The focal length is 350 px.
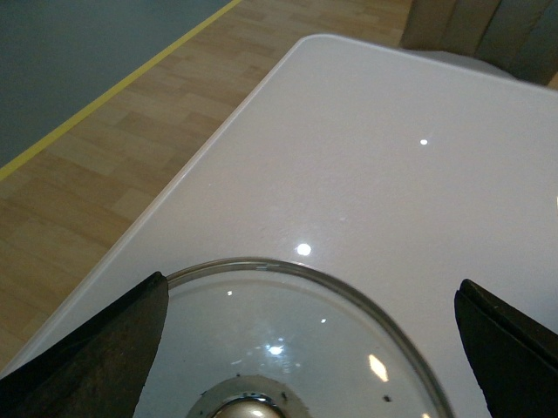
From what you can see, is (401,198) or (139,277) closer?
(139,277)

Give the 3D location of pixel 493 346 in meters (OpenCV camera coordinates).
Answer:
(0.052, 0.032, 0.084)

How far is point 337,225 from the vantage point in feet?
0.977

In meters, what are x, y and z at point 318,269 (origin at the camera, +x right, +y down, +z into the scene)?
(0.031, 0.042, 0.267)

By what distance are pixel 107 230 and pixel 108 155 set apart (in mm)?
394

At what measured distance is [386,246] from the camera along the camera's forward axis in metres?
0.288

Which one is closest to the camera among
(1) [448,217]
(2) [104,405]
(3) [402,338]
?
(2) [104,405]

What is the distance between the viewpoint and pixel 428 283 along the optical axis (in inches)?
10.50

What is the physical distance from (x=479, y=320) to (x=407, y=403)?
144 millimetres

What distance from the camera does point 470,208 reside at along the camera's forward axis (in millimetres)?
321

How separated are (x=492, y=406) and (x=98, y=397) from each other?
0.091 m

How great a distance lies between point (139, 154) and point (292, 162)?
1226 mm

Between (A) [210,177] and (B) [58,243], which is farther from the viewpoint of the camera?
(B) [58,243]

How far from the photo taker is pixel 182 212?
0.297 metres

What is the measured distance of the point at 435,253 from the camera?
0.940 feet

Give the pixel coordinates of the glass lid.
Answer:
(288, 340)

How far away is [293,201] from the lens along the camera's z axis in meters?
0.312

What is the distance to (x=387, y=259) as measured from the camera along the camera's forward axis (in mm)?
279
